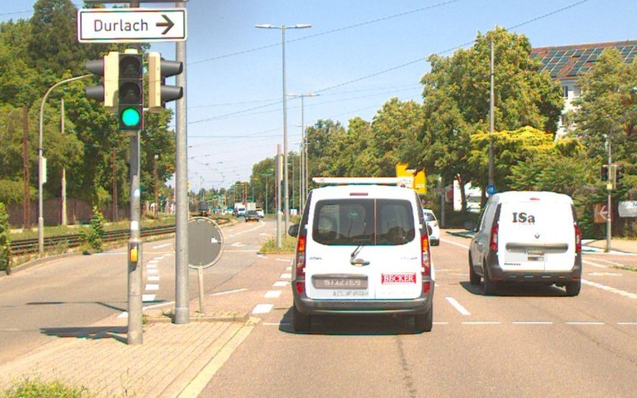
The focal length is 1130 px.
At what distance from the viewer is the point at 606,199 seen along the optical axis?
5080 cm

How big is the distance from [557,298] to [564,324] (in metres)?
4.33

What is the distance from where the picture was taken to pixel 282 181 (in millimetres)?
39241

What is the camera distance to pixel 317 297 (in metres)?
13.2

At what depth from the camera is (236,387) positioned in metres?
9.64

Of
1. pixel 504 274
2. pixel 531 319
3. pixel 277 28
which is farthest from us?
pixel 277 28

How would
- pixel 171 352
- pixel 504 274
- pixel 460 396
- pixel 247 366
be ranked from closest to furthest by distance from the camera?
pixel 460 396 → pixel 247 366 → pixel 171 352 → pixel 504 274

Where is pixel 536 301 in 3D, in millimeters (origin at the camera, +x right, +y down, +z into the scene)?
(3523, 1576, 17975)

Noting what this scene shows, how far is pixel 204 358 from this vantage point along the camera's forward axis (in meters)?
11.7

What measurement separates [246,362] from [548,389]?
126 inches

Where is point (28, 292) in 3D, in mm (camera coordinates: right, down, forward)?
(-5581, 1719, 22164)

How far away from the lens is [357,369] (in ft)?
35.3

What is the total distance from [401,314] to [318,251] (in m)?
1.20

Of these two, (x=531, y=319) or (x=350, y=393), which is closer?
(x=350, y=393)

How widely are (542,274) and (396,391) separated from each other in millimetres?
9966

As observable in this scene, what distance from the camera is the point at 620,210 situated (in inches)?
1974

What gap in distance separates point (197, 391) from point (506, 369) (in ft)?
9.74

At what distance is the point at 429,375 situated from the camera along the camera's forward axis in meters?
10.3

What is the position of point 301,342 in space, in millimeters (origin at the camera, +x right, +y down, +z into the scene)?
(-191, 1549, 12766)

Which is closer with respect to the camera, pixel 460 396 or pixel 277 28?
pixel 460 396

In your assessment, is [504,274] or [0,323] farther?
[504,274]

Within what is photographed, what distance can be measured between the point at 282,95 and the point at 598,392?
38.1m

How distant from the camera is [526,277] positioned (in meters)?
18.9
